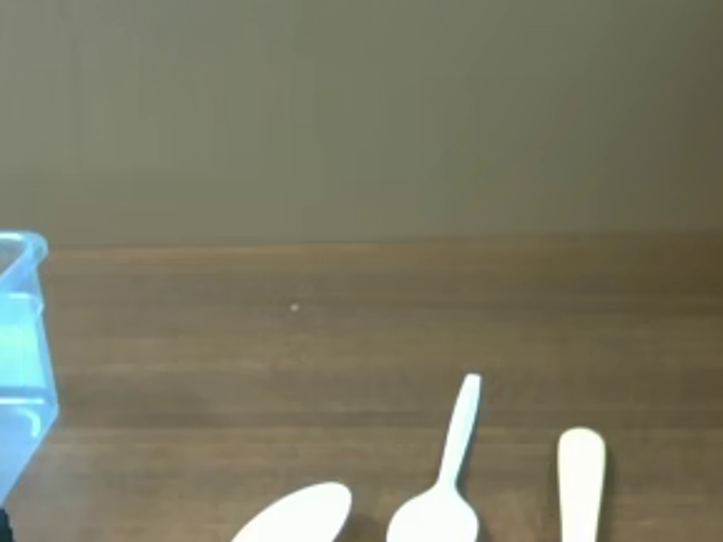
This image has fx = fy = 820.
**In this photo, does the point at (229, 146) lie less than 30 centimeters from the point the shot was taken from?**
No.

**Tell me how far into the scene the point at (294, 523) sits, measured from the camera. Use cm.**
35.8 centimeters.

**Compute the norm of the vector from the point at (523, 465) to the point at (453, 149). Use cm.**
27.8 centimeters.

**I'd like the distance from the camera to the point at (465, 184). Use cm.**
61.1 centimeters.

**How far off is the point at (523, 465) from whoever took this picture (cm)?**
39.1 centimeters.

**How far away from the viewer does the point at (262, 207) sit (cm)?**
62.6 centimeters.

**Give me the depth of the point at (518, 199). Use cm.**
61.6 centimeters.

